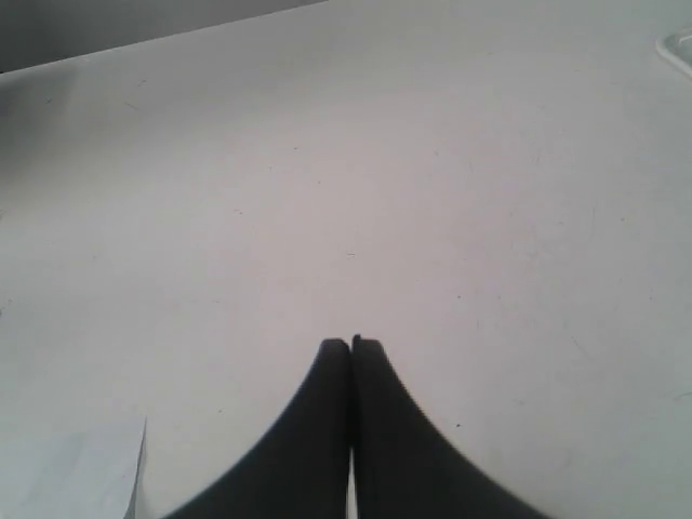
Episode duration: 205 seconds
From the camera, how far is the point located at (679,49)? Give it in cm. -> 47.6 cm.
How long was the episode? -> 205 seconds
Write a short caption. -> A gripper's dark fingers reach over a nearly empty, scuffed white surface.
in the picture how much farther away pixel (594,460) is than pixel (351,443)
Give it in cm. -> Pixel (594,460) sits 15.5 cm further back.
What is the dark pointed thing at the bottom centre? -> The gripper's fingers
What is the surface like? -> It is a pale, mostly bare surface with small dark marks and scratches.
